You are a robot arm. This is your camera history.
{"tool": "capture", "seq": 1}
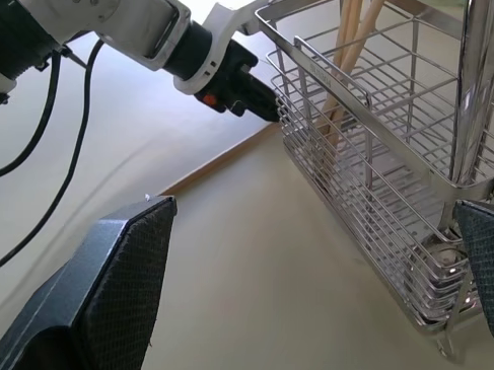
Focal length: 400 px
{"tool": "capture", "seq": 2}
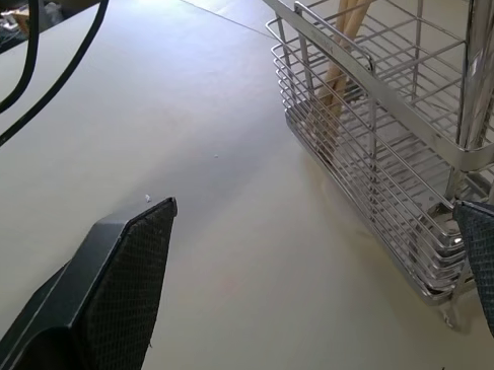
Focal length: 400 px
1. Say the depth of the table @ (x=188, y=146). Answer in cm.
39.7
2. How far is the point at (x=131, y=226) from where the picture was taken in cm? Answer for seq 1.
7.9
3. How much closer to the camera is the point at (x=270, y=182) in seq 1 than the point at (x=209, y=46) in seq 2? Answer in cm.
15.1
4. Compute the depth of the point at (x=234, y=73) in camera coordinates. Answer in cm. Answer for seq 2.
46.3
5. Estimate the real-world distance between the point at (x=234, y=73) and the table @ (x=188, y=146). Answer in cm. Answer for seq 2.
12.1
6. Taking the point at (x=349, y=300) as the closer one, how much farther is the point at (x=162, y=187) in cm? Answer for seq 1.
12.2
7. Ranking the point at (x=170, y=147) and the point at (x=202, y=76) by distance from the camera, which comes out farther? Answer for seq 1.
point at (x=170, y=147)
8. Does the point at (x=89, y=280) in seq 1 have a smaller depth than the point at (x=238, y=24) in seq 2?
Yep.
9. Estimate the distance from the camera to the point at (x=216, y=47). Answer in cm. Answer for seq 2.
51.0
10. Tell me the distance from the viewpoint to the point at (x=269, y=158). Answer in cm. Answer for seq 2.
36.0
